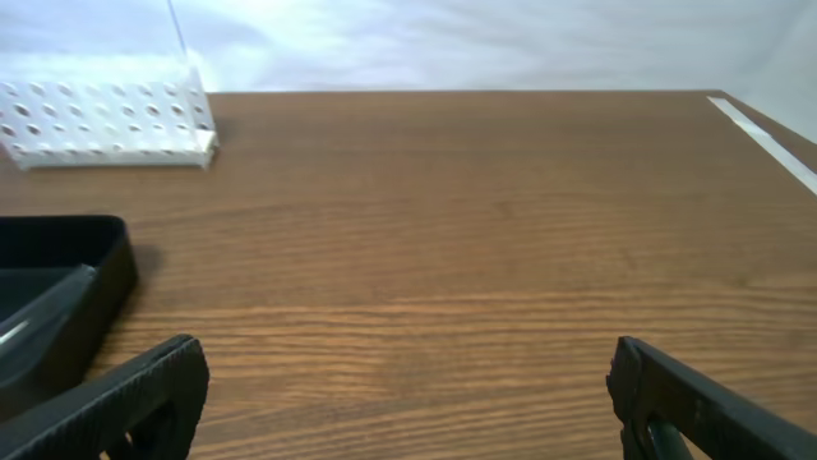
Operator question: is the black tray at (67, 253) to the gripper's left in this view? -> Yes.
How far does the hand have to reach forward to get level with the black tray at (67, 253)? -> 156 millimetres ahead.
